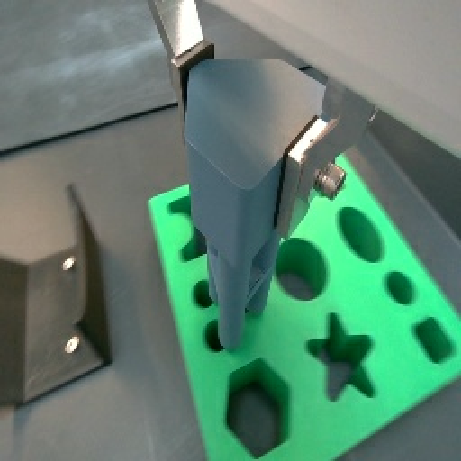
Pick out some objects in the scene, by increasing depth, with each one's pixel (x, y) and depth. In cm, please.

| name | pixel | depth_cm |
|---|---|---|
| green shape sorting board | [353, 332] | 23.8 |
| black metal bracket | [53, 316] | 29.3 |

